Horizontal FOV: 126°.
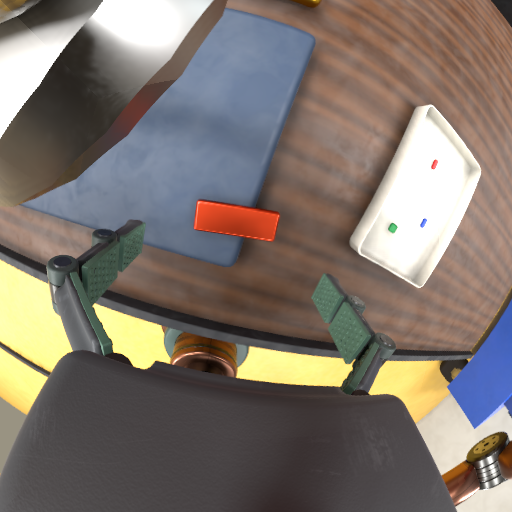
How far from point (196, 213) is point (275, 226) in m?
0.094

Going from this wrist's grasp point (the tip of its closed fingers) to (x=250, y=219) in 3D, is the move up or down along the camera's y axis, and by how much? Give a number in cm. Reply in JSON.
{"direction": "up", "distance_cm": 4.8}

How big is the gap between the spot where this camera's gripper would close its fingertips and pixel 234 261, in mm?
139

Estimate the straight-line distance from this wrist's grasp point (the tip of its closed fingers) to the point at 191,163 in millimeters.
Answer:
148

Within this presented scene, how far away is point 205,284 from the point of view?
345 millimetres

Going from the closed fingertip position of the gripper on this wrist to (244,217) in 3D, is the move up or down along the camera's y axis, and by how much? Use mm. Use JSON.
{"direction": "up", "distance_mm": 50}

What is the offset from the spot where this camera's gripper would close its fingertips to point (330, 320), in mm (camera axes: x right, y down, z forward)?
(70, 41, -12)

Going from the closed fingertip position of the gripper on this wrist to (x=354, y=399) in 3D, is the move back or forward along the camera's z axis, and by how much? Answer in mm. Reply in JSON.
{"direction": "back", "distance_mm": 121}

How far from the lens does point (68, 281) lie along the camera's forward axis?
2.84 inches

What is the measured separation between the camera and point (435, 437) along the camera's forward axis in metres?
2.405

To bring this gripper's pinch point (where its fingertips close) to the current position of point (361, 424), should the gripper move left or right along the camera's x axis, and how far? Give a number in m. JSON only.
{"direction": "right", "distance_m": 0.041}

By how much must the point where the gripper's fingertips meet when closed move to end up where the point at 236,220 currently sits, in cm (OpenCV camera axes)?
(-0.6, -4.6, 9.9)

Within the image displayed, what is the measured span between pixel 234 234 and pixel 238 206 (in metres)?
0.034

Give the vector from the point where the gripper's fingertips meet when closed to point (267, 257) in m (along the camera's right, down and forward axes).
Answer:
(0.033, -0.003, 0.165)

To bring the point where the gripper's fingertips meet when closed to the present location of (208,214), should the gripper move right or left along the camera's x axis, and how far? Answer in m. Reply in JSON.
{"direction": "left", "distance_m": 0.039}

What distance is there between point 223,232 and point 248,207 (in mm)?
42

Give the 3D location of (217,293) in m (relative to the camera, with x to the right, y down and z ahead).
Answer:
(-0.059, 0.058, 0.353)

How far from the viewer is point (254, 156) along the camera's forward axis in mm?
251

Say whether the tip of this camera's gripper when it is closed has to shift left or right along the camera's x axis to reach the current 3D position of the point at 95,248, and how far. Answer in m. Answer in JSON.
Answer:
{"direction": "left", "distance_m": 0.067}

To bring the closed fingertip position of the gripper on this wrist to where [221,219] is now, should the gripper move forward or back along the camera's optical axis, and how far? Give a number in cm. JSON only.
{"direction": "forward", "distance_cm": 9.7}
